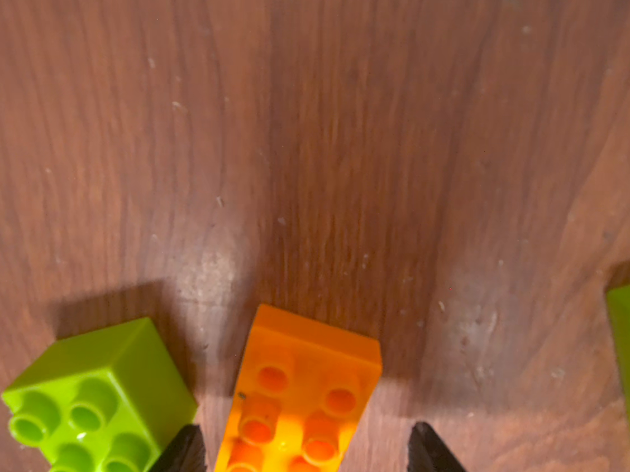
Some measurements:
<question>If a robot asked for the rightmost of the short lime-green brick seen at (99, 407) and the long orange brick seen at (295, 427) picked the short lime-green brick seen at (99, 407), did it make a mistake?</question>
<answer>yes</answer>
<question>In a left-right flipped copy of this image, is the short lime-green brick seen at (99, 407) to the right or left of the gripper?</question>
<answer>right</answer>
